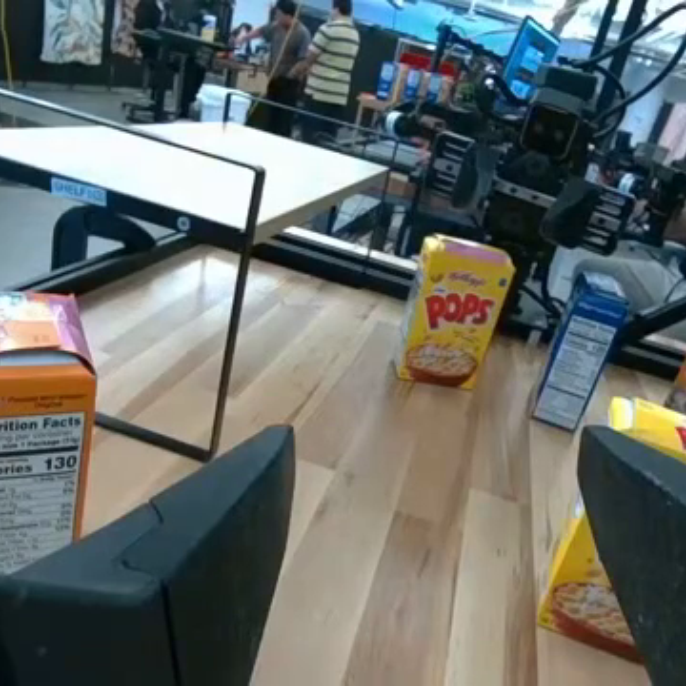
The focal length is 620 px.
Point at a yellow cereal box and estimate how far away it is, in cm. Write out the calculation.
Pixel: (458, 286)
Endpoints: (432, 382), (472, 243)
Size in the image = √((472 − 432)² + (382 − 243)²) = 145 px
Actual size ≈ 12.9 cm
Distance from the camera = focal length × actual size / size in the image = 620 × 12.9 / 145 = 55.2 cm
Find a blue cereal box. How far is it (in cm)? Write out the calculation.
Pixel: (595, 315)
Endpoints: (552, 340), (604, 360)
Size in the image = √((604 − 552)² + (360 − 340)²) = 56 px
Actual size ≈ 4.5 cm
Distance from the camera = focal length × actual size / size in the image = 620 × 4.5 / 56 = 49.8 cm
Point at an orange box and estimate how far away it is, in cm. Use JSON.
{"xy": [27, 378], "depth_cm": 20.0}
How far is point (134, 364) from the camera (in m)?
0.46
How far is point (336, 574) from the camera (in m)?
0.32
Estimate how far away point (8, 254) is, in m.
2.73
